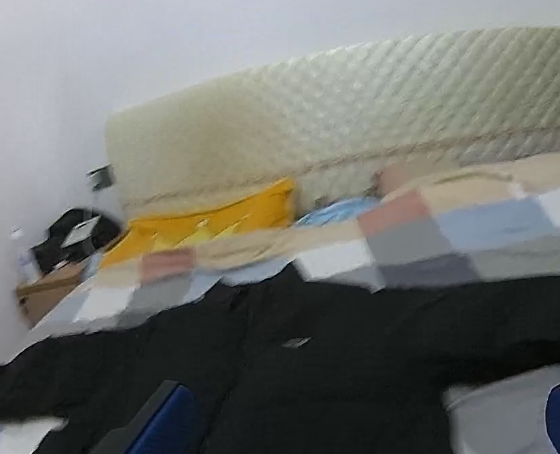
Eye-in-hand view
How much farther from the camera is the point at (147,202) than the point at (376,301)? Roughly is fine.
The point at (147,202) is farther by 0.87 meters.
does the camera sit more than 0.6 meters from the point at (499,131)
Yes
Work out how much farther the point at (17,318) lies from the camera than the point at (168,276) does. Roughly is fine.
0.33 meters farther.
